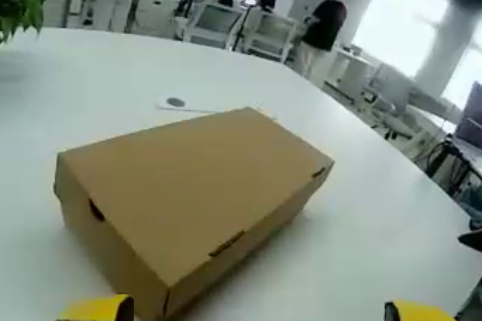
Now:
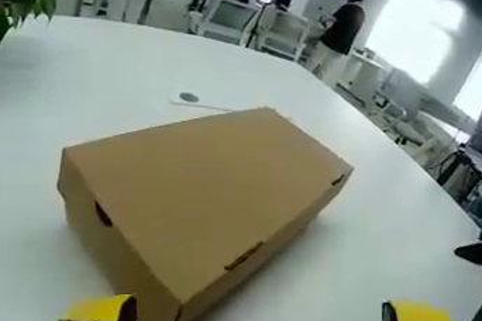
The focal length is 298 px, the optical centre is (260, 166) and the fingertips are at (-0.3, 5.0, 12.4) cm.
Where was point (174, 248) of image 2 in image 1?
[161, 236]
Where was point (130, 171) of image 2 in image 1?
[120, 169]
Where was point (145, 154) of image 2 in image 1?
[133, 154]
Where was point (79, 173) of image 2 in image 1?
[74, 175]
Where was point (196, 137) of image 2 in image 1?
[182, 138]
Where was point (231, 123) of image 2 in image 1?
[216, 124]
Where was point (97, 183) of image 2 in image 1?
[91, 183]
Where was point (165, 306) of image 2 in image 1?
[155, 291]
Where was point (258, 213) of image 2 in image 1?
[241, 204]
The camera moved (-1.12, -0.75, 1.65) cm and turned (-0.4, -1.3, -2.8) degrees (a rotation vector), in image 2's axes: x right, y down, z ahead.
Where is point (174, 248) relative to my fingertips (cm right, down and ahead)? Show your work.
In image 1: (161, 236)
Lens distortion: small
With the camera's turn undone = (161, 236) rotated by (0.4, 1.3, 2.8) degrees = (165, 229)
Parallax in y = 229 - 248 = -19 px
Pixels from centre = 229 - 166 = 63 px
Depth = (focal length * move down - pixels from centre * move ahead) / parallax = (298 * (-0.75) - 63 * 1.65) / (-19) = (-223.5 - 103.95) / (-19) = -327.45 / (-19) = 17.2 cm
Right of the camera ~ -5.3 cm
Down from the camera ~ 5.1 cm
From the fingertips = (right, down, depth) - fingertips = (-5.3, 5.1, 17.2) - (-0.3, 5.0, 12.4) = (-5.0, 0.1, 4.8) cm
Between the fingers? no
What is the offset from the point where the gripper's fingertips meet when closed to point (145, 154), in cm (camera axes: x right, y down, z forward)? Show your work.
In image 1: (133, 154)
Lens distortion: small
With the camera's turn undone = (133, 154) rotated by (0.4, 1.3, 2.8) degrees = (142, 146)
Parallax in y = 146 - 154 = -8 px, too small to triangulate
Depth by eye ~ 23.6 cm
Right of the camera ~ -9.6 cm
Down from the camera ~ -1.0 cm
From the fingertips = (right, down, depth) - fingertips = (-9.6, -1.0, 23.6) - (-0.3, 5.0, 12.4) = (-9.3, -6.0, 11.2) cm
Between the fingers? no
